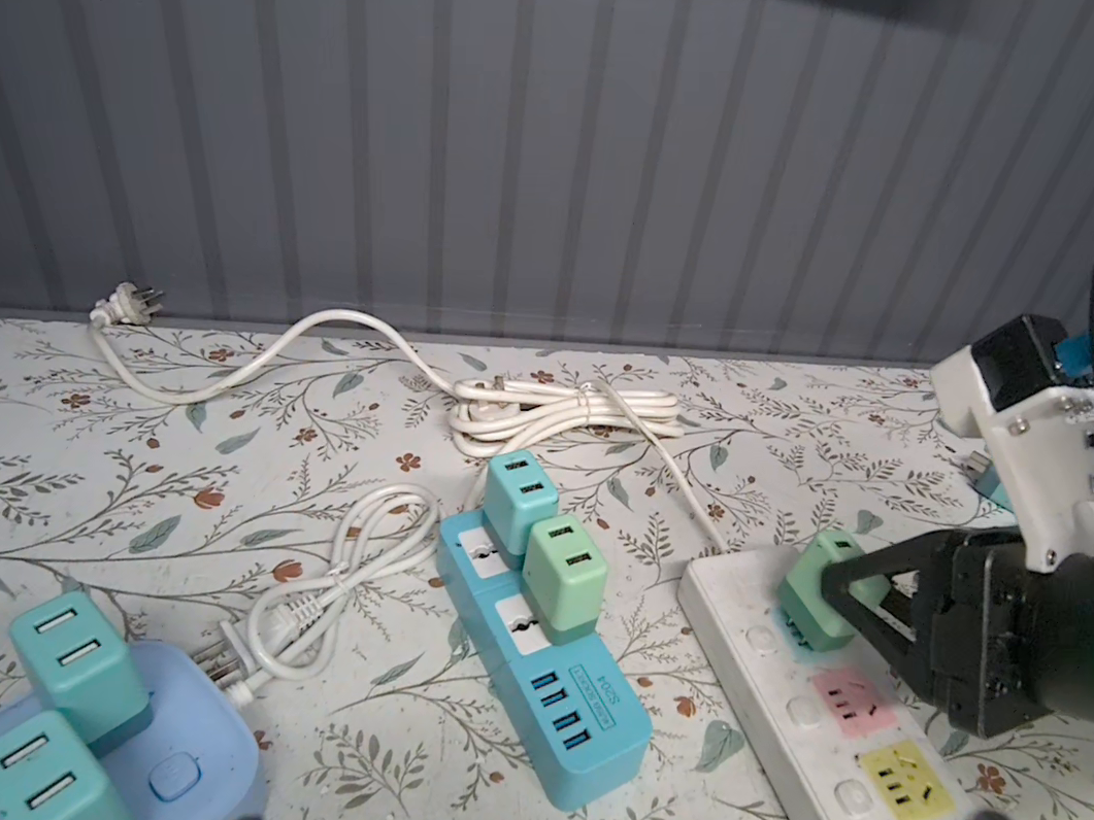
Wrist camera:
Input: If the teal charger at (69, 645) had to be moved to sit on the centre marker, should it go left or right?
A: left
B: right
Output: B
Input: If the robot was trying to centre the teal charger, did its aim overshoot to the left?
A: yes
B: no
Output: B
